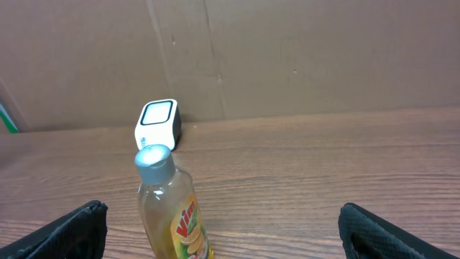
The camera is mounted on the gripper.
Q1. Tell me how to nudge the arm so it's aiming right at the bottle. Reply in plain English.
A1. Getting the TCP in line with the bottle takes 5.1cm left and 8.8cm down.

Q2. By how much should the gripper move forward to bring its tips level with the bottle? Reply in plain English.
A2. Projected onto the approach axis, the distance from the fingertips to the bottle comes to 8.2cm.

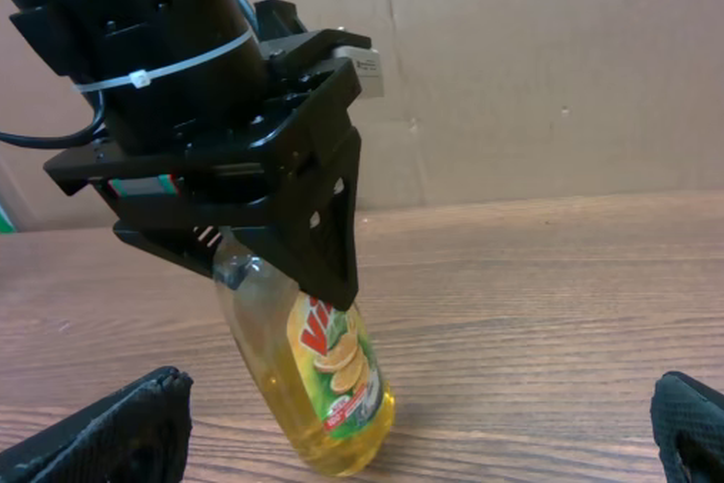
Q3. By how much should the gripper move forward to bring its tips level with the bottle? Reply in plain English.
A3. Projected onto the approach axis, the distance from the fingertips to the bottle comes to 8.9cm.

